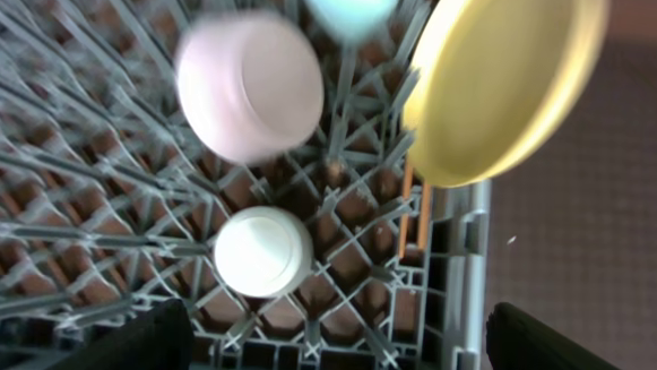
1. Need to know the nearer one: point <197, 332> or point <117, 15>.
Point <197, 332>.
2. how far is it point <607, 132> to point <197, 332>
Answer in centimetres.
45.7 centimetres.
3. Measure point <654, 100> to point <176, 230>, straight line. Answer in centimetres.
51.8 centimetres.
